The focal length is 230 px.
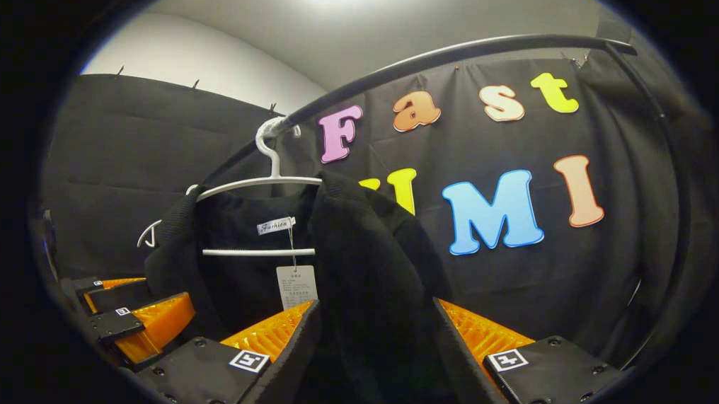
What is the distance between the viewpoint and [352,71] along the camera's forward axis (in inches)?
93.45

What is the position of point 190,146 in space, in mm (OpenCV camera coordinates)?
(-814, -301, 836)

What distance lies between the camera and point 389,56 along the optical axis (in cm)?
210.0

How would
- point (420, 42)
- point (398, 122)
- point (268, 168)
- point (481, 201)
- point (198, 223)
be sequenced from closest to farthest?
point (198, 223) < point (481, 201) < point (398, 122) < point (268, 168) < point (420, 42)

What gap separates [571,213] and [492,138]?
45.0 cm

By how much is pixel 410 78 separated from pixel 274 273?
1.17 metres

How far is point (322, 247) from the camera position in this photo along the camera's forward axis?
0.23 meters

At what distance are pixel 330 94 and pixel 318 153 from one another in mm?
951

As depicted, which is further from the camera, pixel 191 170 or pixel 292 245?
pixel 191 170

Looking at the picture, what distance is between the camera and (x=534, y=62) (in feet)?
2.17

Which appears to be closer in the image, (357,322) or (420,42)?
(357,322)

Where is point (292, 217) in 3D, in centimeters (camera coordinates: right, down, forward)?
(-8.3, 2.2, 27.3)

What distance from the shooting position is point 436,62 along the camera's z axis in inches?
6.21

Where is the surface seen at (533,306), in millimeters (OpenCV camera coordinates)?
(602, 415, 539)

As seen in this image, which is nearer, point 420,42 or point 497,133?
point 497,133

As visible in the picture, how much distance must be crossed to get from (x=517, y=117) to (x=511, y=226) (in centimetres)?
50.4

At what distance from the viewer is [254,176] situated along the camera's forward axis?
1128mm

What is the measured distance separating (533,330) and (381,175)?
949 millimetres

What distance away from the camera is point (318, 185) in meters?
0.27

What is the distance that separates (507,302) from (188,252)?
0.88 meters

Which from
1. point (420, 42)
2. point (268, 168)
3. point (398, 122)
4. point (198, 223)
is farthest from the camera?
point (420, 42)

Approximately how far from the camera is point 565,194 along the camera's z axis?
1.831ft

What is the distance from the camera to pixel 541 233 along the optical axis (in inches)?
23.15
